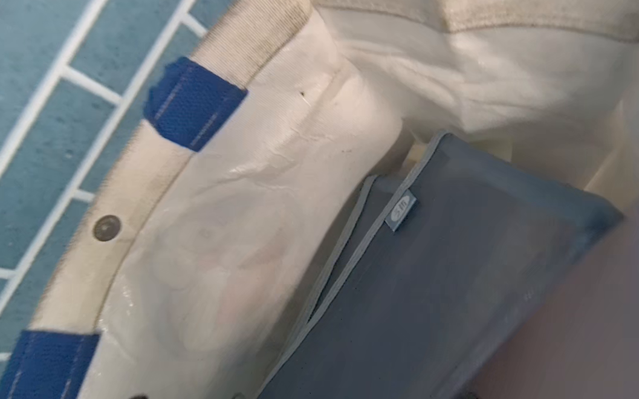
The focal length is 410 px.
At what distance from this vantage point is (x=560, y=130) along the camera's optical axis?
0.175 metres

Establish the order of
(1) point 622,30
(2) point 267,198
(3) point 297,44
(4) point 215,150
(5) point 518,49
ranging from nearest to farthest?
(1) point 622,30 < (5) point 518,49 < (3) point 297,44 < (4) point 215,150 < (2) point 267,198

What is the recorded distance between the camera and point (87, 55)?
0.702 feet

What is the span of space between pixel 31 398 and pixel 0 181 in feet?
0.359

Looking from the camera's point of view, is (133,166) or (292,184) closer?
(133,166)

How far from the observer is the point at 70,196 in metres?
0.249

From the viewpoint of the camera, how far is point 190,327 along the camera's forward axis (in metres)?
0.247

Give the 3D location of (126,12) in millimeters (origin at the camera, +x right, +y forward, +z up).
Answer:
(-108, 215, 98)

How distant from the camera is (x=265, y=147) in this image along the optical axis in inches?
8.52

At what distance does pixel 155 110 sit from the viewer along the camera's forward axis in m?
0.179

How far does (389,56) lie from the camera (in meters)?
0.183

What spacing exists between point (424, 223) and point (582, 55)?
0.327ft

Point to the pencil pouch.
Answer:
(423, 303)

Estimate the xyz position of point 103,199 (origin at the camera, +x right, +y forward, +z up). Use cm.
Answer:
(-10.4, 19.0, 0.0)

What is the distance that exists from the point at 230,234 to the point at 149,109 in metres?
0.090

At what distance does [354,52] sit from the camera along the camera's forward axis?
0.637ft

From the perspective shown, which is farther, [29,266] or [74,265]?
[29,266]

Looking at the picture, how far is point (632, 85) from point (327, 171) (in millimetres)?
156
